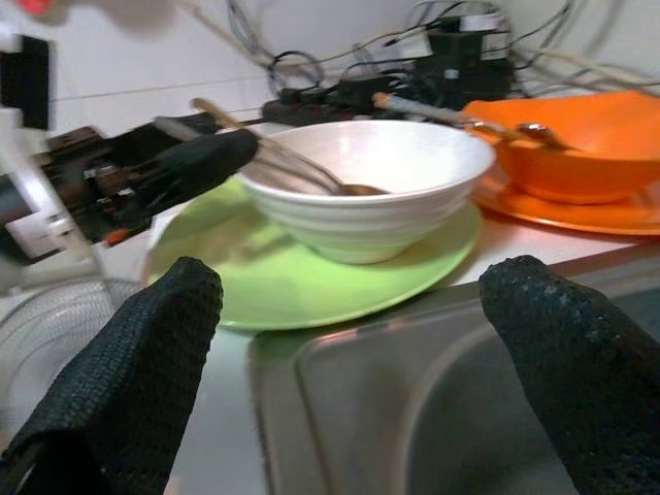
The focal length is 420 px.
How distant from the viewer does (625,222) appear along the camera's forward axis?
28.9 centimetres

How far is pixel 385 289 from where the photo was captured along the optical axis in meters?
0.230

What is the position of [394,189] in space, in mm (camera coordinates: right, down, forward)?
(46, -40, 303)

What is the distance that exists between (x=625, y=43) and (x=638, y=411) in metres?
0.605

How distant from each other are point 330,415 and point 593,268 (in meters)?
0.192

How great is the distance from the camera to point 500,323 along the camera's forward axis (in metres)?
0.094

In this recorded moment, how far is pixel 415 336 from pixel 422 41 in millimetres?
605

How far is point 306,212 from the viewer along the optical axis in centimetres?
20.6

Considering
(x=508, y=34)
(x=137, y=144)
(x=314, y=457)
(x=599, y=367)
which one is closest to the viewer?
(x=599, y=367)

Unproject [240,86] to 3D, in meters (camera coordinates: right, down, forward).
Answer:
(-0.168, -0.294, 0.771)

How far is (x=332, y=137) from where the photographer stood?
325mm

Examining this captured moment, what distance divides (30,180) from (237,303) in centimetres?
11.3

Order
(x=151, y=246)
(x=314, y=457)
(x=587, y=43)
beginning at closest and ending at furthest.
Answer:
(x=314, y=457), (x=151, y=246), (x=587, y=43)

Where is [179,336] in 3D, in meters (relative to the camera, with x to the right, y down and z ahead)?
(-0.028, 0.017, 0.077)

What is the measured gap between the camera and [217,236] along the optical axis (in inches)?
11.83

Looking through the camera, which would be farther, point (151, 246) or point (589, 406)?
point (151, 246)

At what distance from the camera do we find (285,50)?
0.758m

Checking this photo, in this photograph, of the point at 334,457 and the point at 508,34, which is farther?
the point at 508,34

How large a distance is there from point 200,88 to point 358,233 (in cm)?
65.0

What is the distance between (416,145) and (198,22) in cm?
57.9

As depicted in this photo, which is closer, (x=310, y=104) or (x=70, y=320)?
(x=310, y=104)

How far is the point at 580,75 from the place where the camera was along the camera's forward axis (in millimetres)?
553

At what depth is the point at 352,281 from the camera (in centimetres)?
24.0
